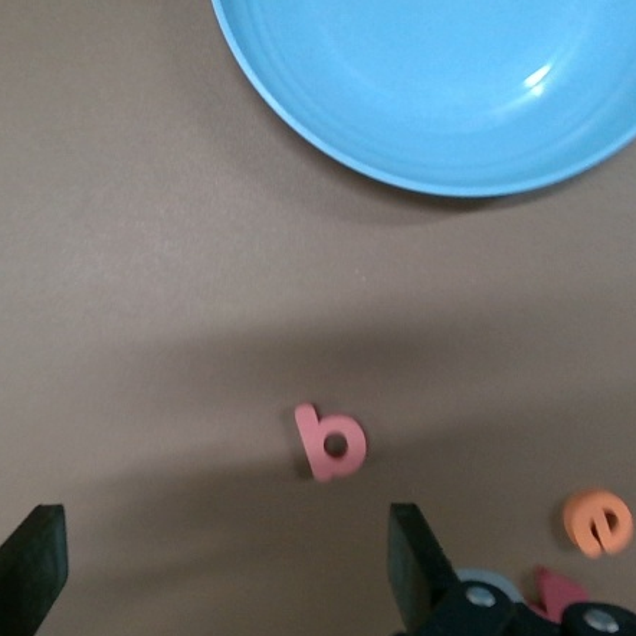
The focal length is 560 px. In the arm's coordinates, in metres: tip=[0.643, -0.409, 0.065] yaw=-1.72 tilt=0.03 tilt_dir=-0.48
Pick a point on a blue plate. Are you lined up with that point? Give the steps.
Blue plate: pixel (452, 75)
Spot straight below the gripper: (237, 443)
Offset right in the picture ~ 0.092 m
Offset up in the picture ~ 0.150 m
Picture right, in the arm's axes = (cos(yaw), sin(yaw)) = (cos(-1.72), sin(-1.72)) = (-0.149, -0.989)
Picture up, in the arm's axes = (-sin(yaw), cos(yaw)) = (0.989, -0.149)
Move = offset right * picture right + offset up * picture up = 0.092 * (-0.149, -0.989) + 0.150 * (0.989, -0.149) = (0.135, -0.113) m
Goal = tip + move = (0.643, -0.409) + (0.135, -0.113) = (0.778, -0.522) m
Distance to move = sqrt(0.135**2 + (-0.113)**2) = 0.176 m
Lined up (within 0.02 m)? 0.176 >= 0.02, so no
